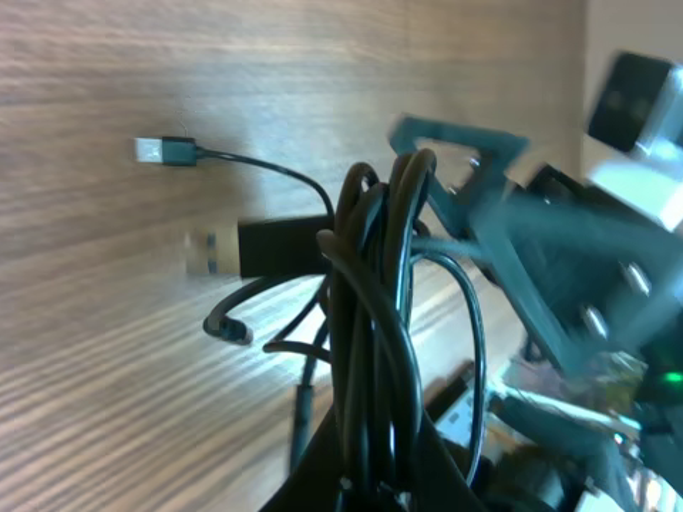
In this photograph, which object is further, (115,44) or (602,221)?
(115,44)

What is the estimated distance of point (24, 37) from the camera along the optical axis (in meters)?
0.205

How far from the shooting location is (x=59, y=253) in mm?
225

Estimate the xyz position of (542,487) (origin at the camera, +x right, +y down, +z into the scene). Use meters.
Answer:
(0.160, 0.184, 0.351)

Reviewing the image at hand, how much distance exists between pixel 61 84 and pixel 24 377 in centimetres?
13.5

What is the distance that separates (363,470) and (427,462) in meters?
0.012

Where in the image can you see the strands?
(379, 285)

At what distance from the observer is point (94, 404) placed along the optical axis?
24.6 centimetres

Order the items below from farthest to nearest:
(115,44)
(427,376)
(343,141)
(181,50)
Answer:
(427,376) > (343,141) > (181,50) > (115,44)

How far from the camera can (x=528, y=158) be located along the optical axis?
582 mm

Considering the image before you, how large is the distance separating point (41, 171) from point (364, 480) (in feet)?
0.695

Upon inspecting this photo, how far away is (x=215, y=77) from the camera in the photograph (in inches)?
10.50

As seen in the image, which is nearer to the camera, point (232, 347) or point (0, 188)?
point (0, 188)

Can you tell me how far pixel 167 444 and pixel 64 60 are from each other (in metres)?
0.209

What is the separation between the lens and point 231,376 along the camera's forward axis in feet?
0.995

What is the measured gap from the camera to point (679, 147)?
18.0 centimetres

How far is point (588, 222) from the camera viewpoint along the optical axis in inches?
5.86

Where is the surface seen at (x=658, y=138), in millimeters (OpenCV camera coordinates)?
(134, -50, 183)
